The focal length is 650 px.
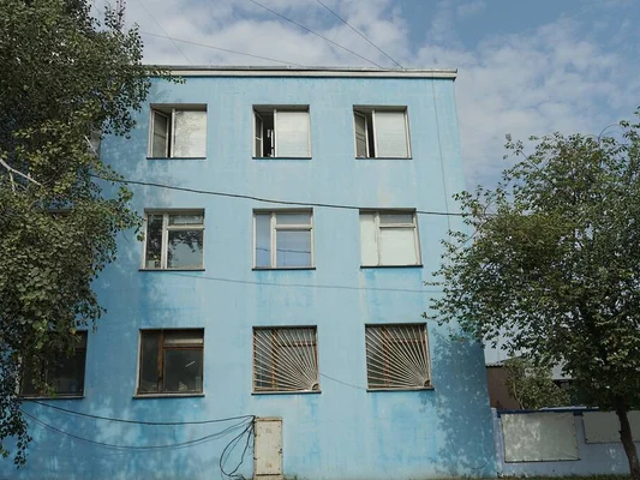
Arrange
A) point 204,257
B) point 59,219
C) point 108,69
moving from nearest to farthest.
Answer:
point 59,219, point 108,69, point 204,257

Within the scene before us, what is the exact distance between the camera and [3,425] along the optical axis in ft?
37.1

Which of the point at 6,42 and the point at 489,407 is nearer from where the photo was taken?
the point at 6,42

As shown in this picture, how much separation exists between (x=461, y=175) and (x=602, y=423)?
20.9ft

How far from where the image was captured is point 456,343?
14434 mm

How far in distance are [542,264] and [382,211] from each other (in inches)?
170

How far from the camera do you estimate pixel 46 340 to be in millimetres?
9818

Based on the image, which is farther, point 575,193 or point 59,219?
point 575,193

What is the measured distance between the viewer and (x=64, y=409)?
13528 millimetres

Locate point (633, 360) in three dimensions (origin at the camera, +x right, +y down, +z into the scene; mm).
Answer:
(5605, 2158, 11681)

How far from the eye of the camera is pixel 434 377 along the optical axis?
1425cm

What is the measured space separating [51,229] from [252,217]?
5.98 meters

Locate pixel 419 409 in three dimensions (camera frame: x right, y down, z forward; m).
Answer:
(2.15, 3.66, 14.02)

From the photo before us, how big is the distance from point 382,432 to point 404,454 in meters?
0.63

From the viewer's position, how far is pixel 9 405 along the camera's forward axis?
1127 centimetres

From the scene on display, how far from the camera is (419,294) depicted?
14.9 meters

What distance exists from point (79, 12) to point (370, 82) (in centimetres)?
703

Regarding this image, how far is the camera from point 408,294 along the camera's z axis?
48.7 feet

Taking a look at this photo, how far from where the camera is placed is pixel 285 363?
14.2m

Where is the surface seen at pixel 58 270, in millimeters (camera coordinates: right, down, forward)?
(-3976, 465, 9797)

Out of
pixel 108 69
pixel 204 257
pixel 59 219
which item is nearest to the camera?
pixel 59 219

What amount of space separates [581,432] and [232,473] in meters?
7.53
